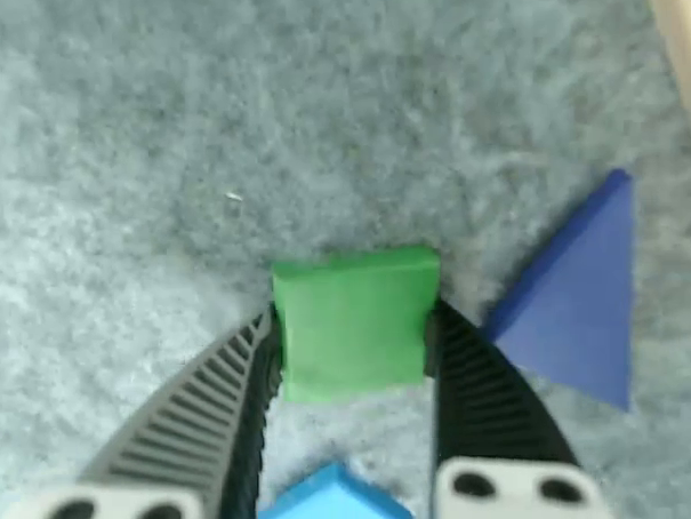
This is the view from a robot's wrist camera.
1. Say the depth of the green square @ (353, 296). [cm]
11.7 cm
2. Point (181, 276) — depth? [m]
0.125 m
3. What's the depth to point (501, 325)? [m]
0.129 m
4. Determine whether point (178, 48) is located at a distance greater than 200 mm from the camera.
no
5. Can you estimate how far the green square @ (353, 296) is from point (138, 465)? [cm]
5.5 cm
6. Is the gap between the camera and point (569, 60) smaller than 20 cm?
yes
